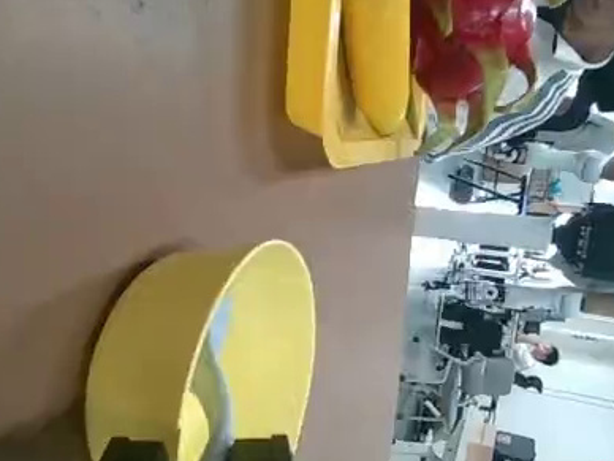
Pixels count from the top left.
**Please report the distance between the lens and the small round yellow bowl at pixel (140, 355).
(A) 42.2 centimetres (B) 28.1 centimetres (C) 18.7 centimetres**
(C) 18.7 centimetres

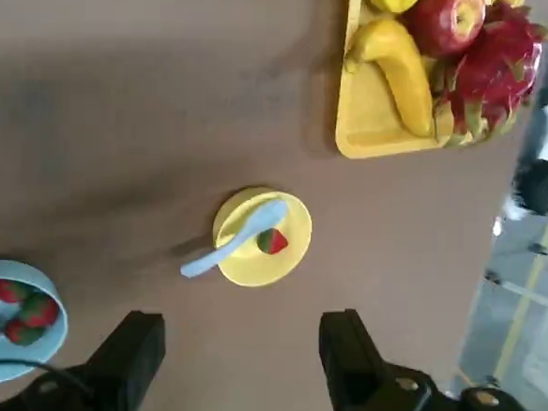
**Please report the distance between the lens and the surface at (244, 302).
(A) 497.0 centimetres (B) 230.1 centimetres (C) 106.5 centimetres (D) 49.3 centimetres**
(D) 49.3 centimetres

